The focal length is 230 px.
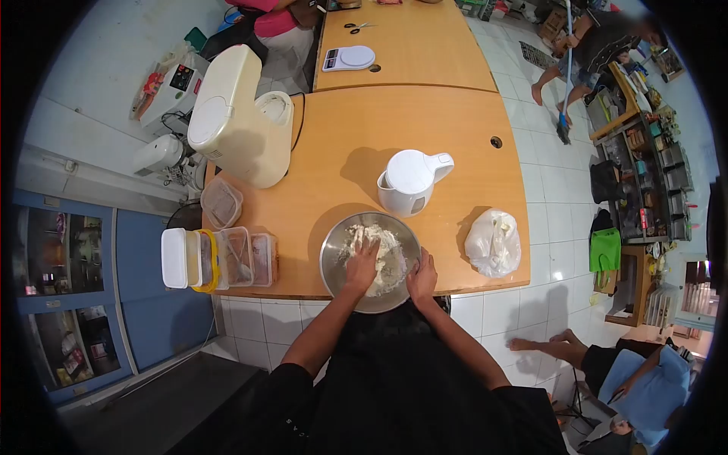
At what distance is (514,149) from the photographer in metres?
0.68

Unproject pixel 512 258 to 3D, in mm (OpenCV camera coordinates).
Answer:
(447, 69, 624)

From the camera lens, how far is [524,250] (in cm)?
65.7

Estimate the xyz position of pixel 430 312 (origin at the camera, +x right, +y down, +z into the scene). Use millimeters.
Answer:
(140, 171, 492)

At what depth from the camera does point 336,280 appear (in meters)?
0.64

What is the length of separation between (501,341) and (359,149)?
1.46 m

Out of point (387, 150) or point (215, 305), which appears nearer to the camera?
point (387, 150)

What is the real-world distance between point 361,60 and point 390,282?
804 mm

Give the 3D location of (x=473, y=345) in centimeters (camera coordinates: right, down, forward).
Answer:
(20.7, 21.5, 39.2)

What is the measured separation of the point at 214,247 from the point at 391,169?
545 mm

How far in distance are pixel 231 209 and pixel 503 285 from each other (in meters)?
0.93

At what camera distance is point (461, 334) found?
41.8 centimetres

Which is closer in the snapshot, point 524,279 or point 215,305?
point 524,279

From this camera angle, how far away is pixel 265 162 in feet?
1.92

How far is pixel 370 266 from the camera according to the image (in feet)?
1.99

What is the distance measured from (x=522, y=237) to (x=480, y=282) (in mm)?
217

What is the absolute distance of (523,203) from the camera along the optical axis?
2.182 feet

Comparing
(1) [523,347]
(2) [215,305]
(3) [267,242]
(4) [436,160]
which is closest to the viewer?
(4) [436,160]

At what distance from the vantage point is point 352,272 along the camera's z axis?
58.0 cm

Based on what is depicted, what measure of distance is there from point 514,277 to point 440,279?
10.53 inches

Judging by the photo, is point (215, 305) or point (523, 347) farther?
point (215, 305)

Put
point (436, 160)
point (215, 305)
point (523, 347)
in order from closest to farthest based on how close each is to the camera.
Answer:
1. point (436, 160)
2. point (523, 347)
3. point (215, 305)

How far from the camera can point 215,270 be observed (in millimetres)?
578
